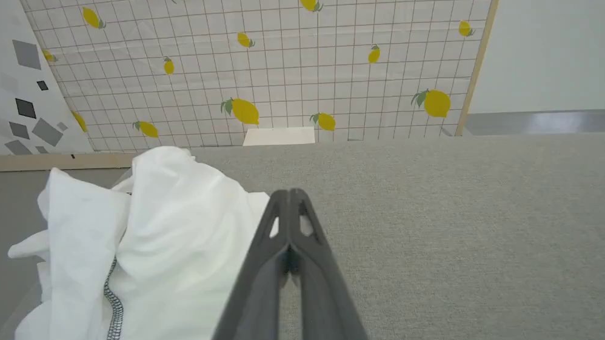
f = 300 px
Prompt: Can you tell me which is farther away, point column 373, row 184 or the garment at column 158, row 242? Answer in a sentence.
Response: Point column 373, row 184 sits farther back.

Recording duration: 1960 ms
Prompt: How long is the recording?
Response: 1960 ms

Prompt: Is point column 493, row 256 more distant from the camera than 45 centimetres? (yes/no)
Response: no

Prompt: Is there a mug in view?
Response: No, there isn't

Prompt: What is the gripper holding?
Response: The gripper doesn't appear to be holding anything.

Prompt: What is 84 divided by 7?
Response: 84 divided by 7 is 12.

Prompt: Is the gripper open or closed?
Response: Closed

